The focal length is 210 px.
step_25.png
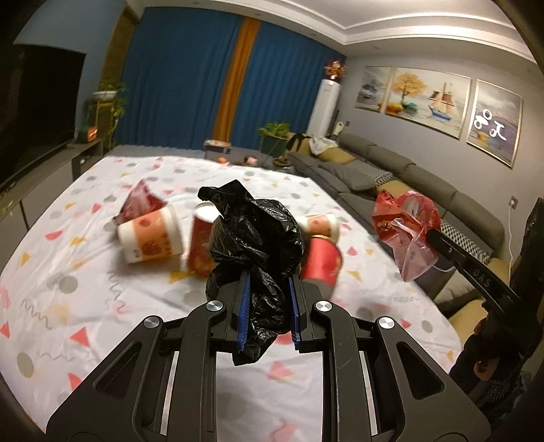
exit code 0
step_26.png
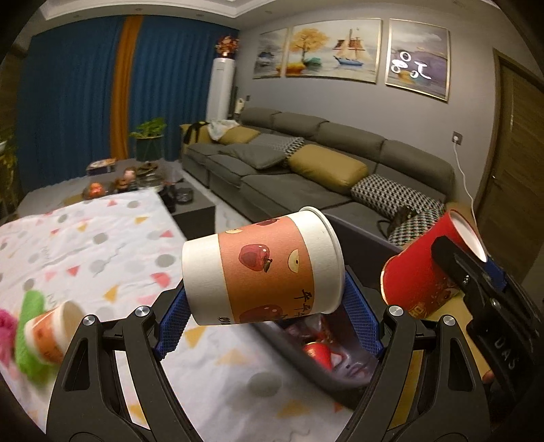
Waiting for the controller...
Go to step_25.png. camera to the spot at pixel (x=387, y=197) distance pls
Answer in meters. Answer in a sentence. From the look of it, the spot at pixel (x=387, y=197) is 0.24 m from the camera.
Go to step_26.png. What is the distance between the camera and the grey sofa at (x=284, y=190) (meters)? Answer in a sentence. The camera is separated from the grey sofa at (x=284, y=190) by 1.33 m.
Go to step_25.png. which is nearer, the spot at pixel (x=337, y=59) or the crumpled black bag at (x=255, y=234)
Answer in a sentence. Between the crumpled black bag at (x=255, y=234) and the spot at pixel (x=337, y=59), the nearer to the camera turns out to be the crumpled black bag at (x=255, y=234).
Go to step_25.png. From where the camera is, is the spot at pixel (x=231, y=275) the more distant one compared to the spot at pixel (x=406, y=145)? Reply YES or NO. NO.
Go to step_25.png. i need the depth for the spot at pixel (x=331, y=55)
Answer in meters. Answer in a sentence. Looking through the camera, the spot at pixel (x=331, y=55) is about 2.73 m away.
